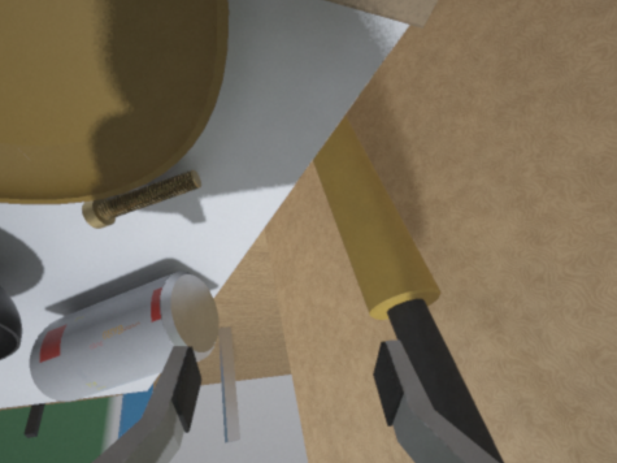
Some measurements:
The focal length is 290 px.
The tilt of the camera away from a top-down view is 56°.
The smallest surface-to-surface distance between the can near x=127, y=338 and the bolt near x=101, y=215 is 5.8 cm.
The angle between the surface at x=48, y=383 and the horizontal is 43°.
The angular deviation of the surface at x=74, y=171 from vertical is 58°.
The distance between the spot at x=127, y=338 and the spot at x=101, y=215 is 8.9 cm.
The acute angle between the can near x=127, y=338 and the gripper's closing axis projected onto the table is 21°.
